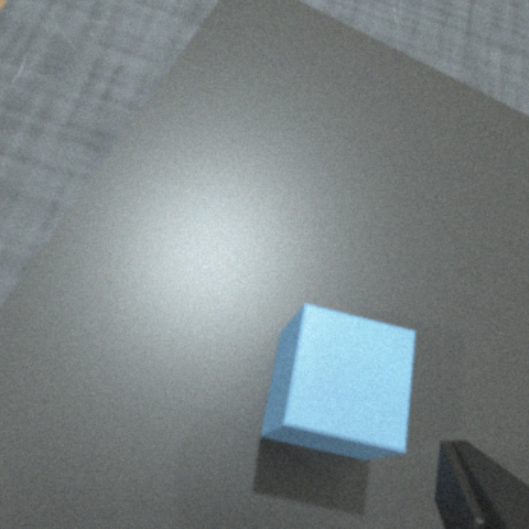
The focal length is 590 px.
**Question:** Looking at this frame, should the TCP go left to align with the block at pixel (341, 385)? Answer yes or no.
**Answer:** no

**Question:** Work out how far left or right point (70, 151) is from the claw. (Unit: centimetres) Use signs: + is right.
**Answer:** -5.7

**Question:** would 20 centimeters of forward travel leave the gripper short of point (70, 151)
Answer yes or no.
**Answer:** no

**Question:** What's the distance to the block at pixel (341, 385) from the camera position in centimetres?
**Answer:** 15.2

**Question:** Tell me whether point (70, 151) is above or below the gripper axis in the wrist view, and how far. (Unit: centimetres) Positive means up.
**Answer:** 4.7

